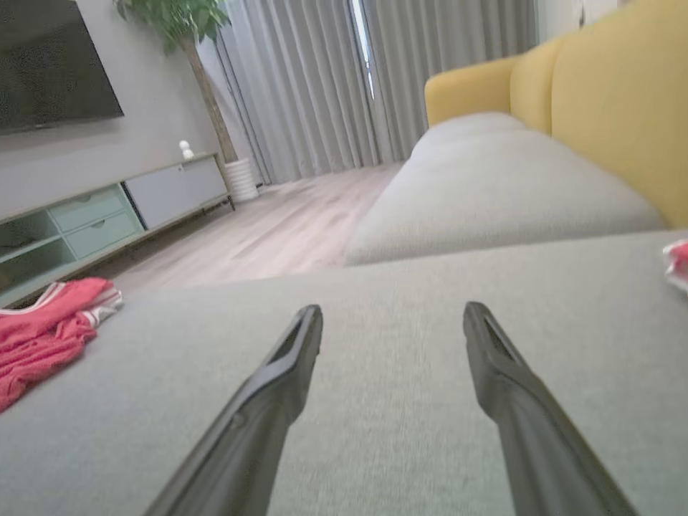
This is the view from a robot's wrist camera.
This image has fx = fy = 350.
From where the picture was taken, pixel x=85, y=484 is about 10 inches away.
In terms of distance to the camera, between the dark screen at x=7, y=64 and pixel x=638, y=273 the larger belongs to the dark screen at x=7, y=64.
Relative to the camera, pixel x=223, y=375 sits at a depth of 12 inches.
